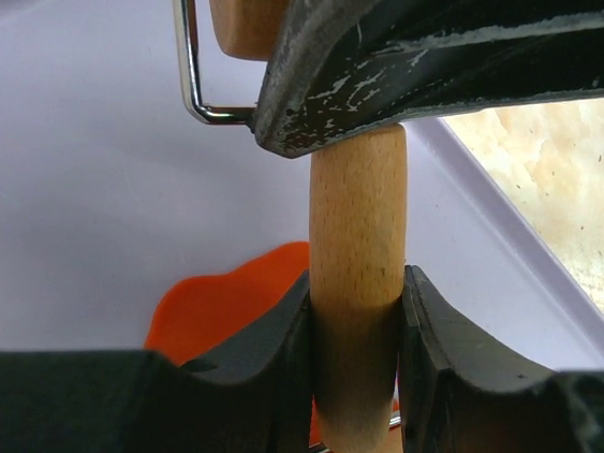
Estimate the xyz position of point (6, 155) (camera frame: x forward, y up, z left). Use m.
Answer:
(0.163, 0.023, 0.095)

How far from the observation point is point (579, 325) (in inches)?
8.15

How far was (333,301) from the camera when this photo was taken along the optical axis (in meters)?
0.111

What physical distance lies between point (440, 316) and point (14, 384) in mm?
84

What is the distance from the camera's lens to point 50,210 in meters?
0.163

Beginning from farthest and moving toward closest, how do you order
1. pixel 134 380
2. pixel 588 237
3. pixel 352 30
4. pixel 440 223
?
pixel 588 237 → pixel 440 223 → pixel 352 30 → pixel 134 380

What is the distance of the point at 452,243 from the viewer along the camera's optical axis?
0.198 meters

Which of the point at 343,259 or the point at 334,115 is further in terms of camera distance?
the point at 343,259

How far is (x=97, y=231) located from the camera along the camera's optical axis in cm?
16.5

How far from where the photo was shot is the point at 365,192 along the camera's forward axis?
102 millimetres

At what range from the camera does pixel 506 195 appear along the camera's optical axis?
21.2cm

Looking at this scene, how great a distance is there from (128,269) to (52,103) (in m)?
0.062

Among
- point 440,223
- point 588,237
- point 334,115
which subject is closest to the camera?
point 334,115

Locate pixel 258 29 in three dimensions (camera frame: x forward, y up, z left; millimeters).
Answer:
(79, 33, 7)

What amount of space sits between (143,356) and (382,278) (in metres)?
0.078

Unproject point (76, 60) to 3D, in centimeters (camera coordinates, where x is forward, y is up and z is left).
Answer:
(17.2, 5.8, 7.8)

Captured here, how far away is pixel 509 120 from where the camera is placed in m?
0.220

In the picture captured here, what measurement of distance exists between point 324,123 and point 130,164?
0.107 meters

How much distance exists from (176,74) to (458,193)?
0.416ft

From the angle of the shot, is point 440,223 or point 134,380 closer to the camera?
point 134,380

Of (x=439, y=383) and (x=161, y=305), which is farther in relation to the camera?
(x=161, y=305)

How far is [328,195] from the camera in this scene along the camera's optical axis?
0.105 meters

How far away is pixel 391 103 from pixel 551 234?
174 mm
